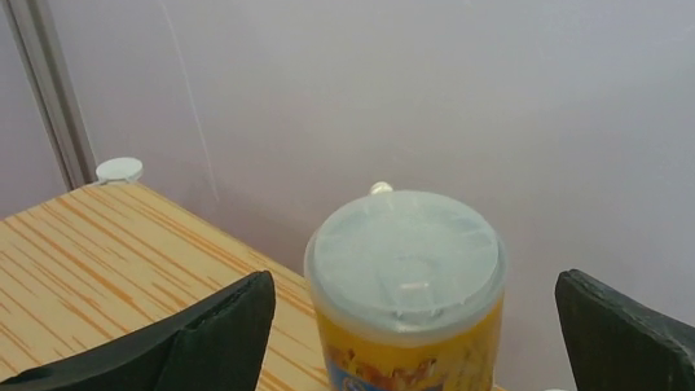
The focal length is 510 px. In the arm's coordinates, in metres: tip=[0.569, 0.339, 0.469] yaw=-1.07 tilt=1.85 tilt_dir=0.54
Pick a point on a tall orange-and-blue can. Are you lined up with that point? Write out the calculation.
Tall orange-and-blue can: pixel (404, 354)
Going straight down, the gripper lands at: (414, 291)
Error right in the picture ~ -0.001 m
Error up in the picture ~ -0.011 m
Picture right, in the arm's axes = (cos(yaw), sin(yaw)) = (cos(-1.07), sin(-1.07)) = (0.480, -0.877)
Picture up, in the arm's axes = (-sin(yaw), cos(yaw)) = (0.877, 0.480)
Move = error right * picture right + error up * picture up = -0.001 * (0.480, -0.877) + (-0.011) * (0.877, 0.480) = (-0.010, -0.004) m
Target = tip + move = (0.569, 0.339) + (-0.010, -0.004) = (0.559, 0.335) m
Distance to move = sqrt((-0.010)**2 + (-0.004)**2) = 0.011 m
Lined up (within 0.02 m)? 0.011 < 0.02, so yes
